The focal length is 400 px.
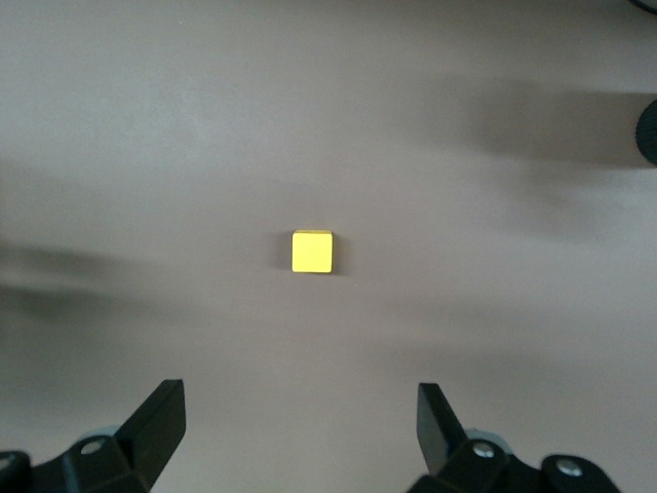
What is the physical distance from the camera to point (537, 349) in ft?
1.818

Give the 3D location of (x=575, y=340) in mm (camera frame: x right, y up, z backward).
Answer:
(342, -129, -551)

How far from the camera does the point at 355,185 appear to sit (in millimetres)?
531

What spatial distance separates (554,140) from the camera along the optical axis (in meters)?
0.514

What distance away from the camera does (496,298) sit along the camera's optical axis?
0.546m

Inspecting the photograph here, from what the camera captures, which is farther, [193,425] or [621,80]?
[193,425]

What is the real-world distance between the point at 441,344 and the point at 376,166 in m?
0.263

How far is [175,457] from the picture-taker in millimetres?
596

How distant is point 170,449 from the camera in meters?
0.136

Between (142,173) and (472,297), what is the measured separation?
0.483 metres

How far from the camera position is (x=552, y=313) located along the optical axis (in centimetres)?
54.6

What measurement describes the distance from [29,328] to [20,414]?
0.453ft

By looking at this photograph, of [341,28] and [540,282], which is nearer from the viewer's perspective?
[341,28]

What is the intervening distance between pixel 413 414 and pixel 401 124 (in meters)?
0.407

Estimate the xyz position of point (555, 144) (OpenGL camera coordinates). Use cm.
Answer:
(29.4, 13.6, -51.5)

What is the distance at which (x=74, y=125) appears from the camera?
0.532 metres

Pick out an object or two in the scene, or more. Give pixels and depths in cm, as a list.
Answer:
- yellow block (311, 252): 49.7 cm
